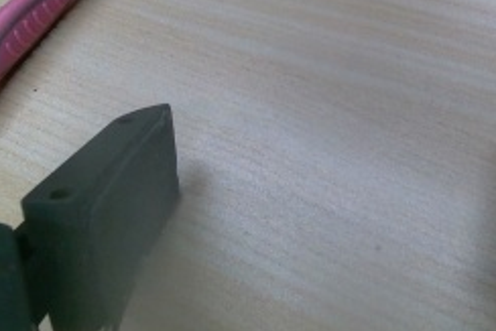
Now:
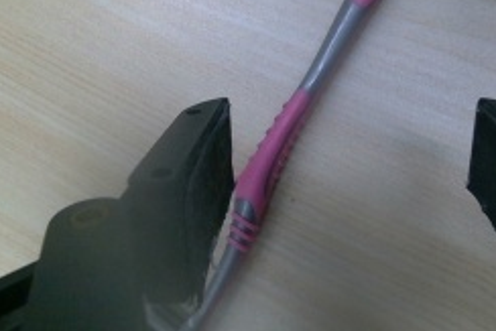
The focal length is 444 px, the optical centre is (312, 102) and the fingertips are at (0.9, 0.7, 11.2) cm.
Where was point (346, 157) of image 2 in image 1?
[109, 45]
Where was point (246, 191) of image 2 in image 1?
out of view
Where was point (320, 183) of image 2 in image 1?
[73, 71]
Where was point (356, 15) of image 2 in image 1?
out of view
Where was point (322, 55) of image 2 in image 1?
out of view
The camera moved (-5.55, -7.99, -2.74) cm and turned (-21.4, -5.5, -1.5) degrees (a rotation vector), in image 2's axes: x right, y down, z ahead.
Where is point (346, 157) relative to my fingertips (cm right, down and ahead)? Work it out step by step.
Match in image 1: (109, 45)
Lens distortion: small
Without the rotation = (109, 45) rotated by (21.4, 5.5, 1.5) degrees = (140, -140)
Parallax in y = -140 - 157 = -297 px
Pixels from centre = -140 - 102 = -242 px
Depth = (focal length * move down - pixels from centre * move ahead) / parallax = (444 * (-7.99) - (-242) * (-2.74)) / (-297) = (-3547.56 - 663.08) / (-297) = -4210.64 / (-297) = 14.2 cm
Right of the camera = (x - centre x) * depth / focal length = (346 - 312) * 14.2 / 444 = 1.1 cm
Down from the camera = (y - centre y) * depth / focal length = (157 - 102) * 14.2 / 444 = 1.8 cm
Offset = (right, down, depth) - fingertips = (1.1, 1.8, 14.2) - (0.9, 0.7, 11.2) = (0.2, 1.1, 3.0) cm
If I closed now, would that point be between the fingertips? no
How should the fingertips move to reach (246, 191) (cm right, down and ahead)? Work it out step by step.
Match in image 1: out of view, so can't triangulate
Depth: about 13.5 cm
Right of the camera = (x - centre x) * depth / focal length = (246 - 312) * 13.5 / 444 = -2.0 cm
Down from the camera = (y - centre y) * depth / focal length = (191 - 102) * 13.5 / 444 = 2.7 cm
Offset = (right, down, depth) - fingertips = (-2.0, 2.7, 13.5) - (0.9, 0.7, 11.2) = (-2.9, 2.0, 2.3) cm
If I closed now, would that point be between the fingertips? no
